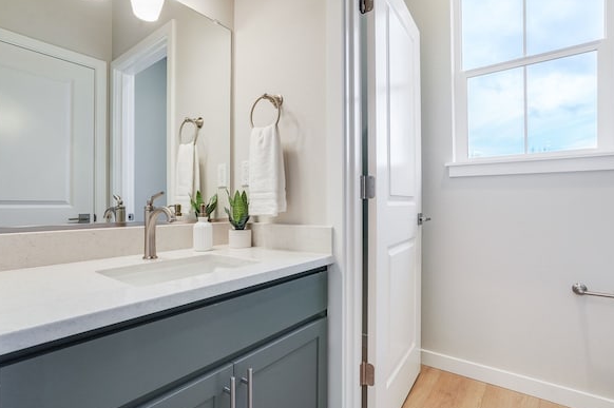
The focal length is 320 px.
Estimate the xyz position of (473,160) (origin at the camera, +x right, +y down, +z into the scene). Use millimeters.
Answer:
(921, -240, 1768)

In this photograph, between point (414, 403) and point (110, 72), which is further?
point (414, 403)

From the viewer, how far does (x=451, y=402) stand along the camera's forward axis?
5.14 feet

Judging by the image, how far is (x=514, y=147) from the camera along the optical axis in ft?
5.61

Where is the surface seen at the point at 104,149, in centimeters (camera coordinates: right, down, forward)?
(-70, -19, 110)

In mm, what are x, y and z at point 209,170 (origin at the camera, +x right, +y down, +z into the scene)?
(-454, -157, 1479)

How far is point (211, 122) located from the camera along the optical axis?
1464 mm

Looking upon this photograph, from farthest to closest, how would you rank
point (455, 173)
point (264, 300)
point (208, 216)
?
1. point (455, 173)
2. point (208, 216)
3. point (264, 300)

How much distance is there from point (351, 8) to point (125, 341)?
4.07 feet

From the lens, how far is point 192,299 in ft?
2.24

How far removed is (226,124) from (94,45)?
571 mm

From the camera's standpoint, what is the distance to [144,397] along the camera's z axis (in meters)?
0.62

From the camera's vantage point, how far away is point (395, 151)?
1.39 meters

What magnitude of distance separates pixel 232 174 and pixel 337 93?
2.14 feet

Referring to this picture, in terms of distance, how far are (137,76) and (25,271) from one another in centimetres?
77

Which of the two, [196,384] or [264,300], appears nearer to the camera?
[196,384]

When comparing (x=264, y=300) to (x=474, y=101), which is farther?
(x=474, y=101)

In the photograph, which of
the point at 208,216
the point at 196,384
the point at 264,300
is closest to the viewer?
the point at 196,384

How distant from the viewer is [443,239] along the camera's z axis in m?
1.87

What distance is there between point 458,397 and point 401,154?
1.25 m

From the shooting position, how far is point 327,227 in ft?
3.89

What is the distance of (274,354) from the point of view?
90 cm

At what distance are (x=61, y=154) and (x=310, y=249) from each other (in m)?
0.88
